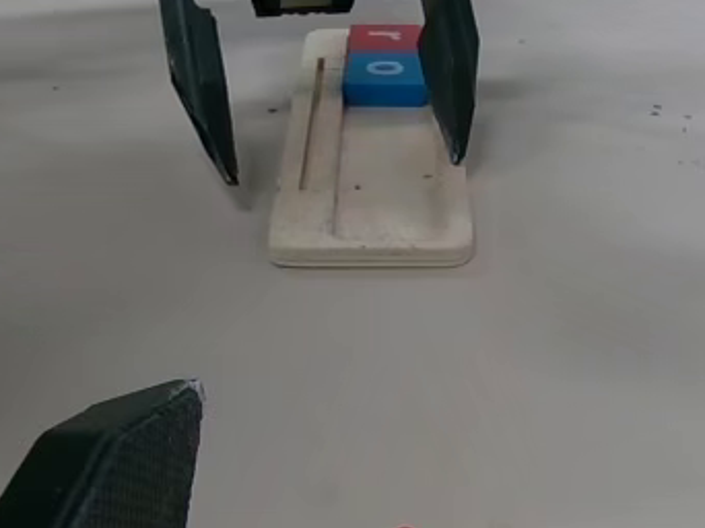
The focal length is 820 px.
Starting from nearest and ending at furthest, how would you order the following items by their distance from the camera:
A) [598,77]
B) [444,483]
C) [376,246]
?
1. [444,483]
2. [376,246]
3. [598,77]

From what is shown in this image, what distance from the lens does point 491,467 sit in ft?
0.570

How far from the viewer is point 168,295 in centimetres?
22.8

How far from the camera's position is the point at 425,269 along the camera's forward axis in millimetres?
231

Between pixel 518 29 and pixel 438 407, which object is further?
pixel 518 29

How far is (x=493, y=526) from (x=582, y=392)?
4.4 cm

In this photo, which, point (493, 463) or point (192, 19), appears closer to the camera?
point (493, 463)

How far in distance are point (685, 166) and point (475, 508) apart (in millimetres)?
160

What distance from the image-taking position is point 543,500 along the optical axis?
16.6 centimetres

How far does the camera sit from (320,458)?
179mm

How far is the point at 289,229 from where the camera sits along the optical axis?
0.244 m

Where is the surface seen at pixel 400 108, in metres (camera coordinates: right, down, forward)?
(0.019, -0.058, 0.311)

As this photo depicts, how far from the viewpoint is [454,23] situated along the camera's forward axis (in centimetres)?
27.8

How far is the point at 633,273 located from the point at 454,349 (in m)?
0.061

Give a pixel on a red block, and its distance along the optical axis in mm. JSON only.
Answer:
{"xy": [384, 34], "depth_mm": 349}

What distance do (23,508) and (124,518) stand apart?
0.011 m

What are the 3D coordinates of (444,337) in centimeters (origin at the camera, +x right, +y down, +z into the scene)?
(2.4, 1.9, 20.8)

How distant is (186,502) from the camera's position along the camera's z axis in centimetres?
9.5

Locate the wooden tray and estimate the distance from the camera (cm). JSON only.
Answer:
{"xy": [370, 168], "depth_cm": 27.4}
